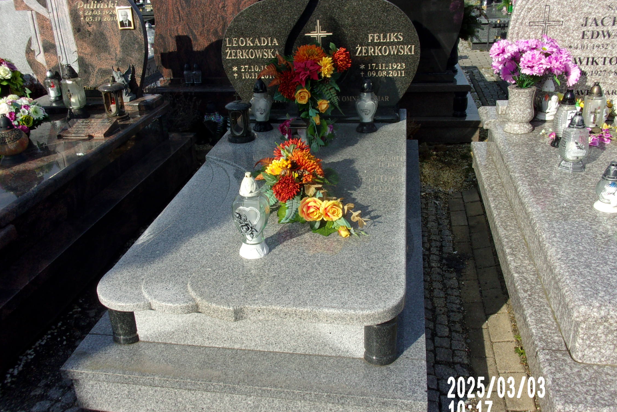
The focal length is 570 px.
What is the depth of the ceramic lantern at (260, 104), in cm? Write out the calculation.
Edge pixels: (260, 78), (261, 131)
True size ≈ 34.7 cm
Apparent size = sqrt((261 - 260)^2 + (131 - 78)^2) = 53 px
Distance = focal length * true size / apparent size = 570 * 34.7 / 53 = 373.2 cm
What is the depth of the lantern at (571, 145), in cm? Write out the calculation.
Edge pixels: (576, 112), (575, 172)
True size ≈ 31.2 cm
Apparent size = sqrt((576 - 575)^2 + (172 - 112)^2) = 60 px
Distance = focal length * true size / apparent size = 570 * 31.2 / 60 = 296.4 cm
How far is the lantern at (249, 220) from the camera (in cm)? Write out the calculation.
Edge pixels: (250, 172), (250, 259)
True size ≈ 34.5 cm
Apparent size = 259 - 172 = 87 px
Distance = focal length * true size / apparent size = 570 * 34.5 / 87 = 226.0 cm
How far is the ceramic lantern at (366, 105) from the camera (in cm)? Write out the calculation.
Edge pixels: (367, 77), (367, 133)
True size ≈ 35.8 cm
Apparent size = 133 - 77 = 56 px
Distance = focal length * true size / apparent size = 570 * 35.8 / 56 = 364.4 cm
